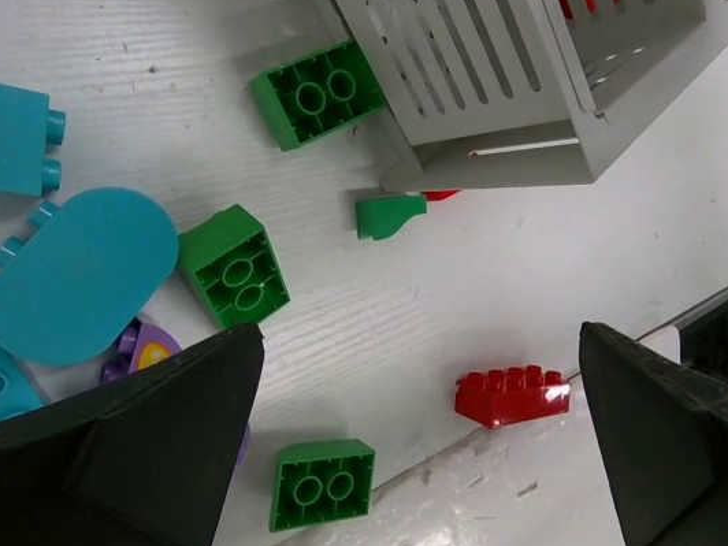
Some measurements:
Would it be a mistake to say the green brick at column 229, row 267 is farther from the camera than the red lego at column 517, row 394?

Yes

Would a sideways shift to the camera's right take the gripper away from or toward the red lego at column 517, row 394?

Toward

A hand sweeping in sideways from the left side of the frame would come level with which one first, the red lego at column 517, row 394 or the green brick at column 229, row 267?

The green brick

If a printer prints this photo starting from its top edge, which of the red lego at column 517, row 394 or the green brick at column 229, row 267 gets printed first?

The green brick

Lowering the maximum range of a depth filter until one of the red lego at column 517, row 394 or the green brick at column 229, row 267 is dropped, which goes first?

The red lego

